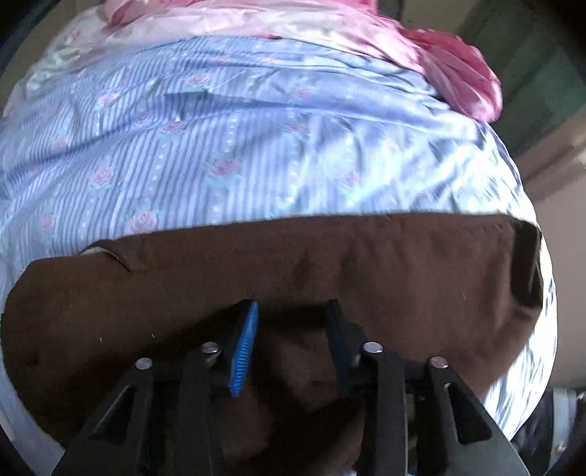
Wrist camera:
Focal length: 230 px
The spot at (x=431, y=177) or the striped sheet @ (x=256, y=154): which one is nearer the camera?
the striped sheet @ (x=256, y=154)
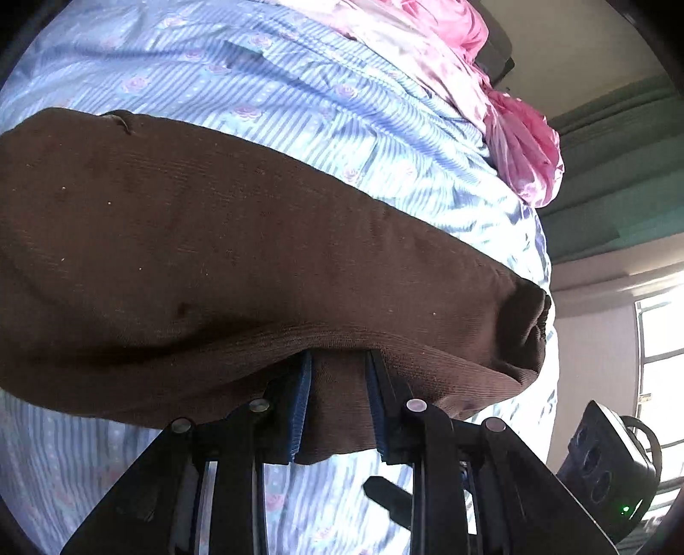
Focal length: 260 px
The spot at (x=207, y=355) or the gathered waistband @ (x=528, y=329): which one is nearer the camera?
the spot at (x=207, y=355)
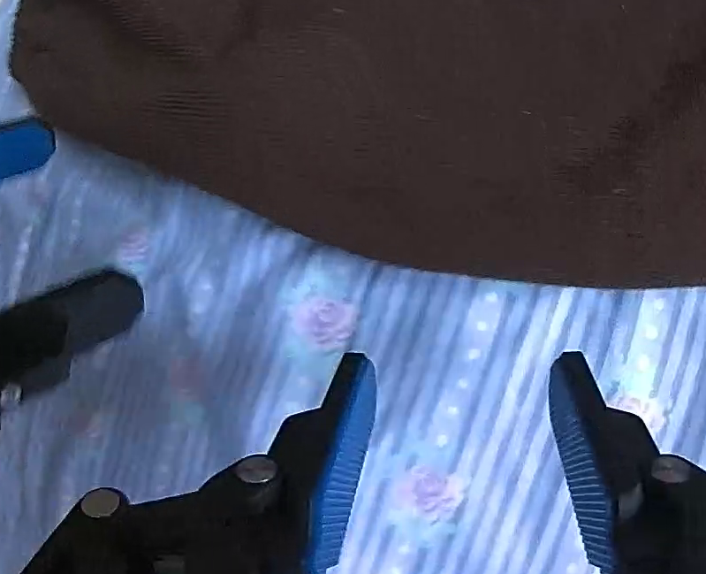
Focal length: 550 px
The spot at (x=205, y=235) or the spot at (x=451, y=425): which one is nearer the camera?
the spot at (x=451, y=425)
